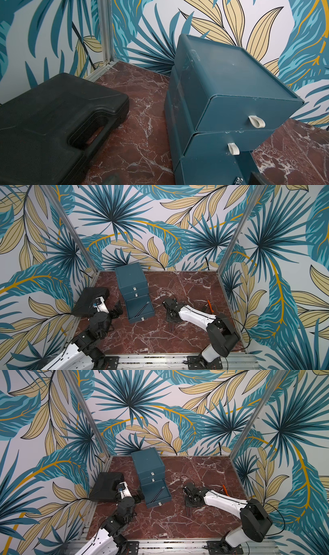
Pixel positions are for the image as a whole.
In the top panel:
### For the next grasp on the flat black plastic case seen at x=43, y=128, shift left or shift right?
left

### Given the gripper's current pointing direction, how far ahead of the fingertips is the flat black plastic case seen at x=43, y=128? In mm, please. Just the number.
133

